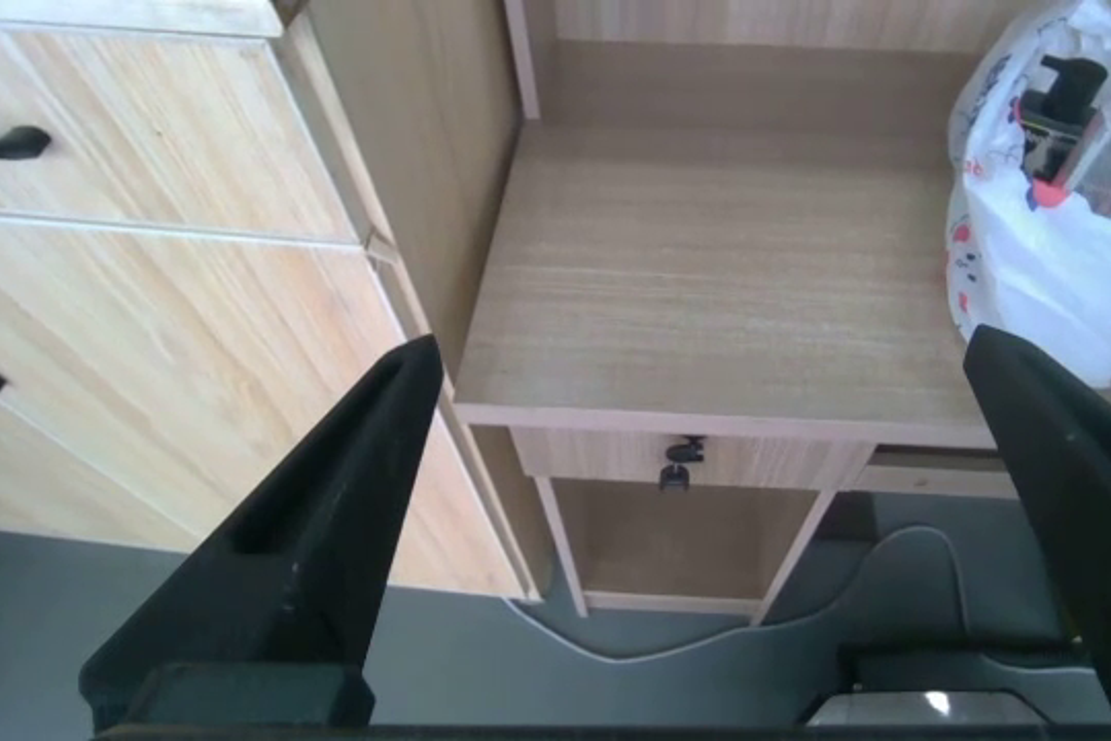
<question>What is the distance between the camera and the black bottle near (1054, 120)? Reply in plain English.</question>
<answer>The picture puts the black bottle near (1054, 120) at a depth of 522 millimetres.</answer>
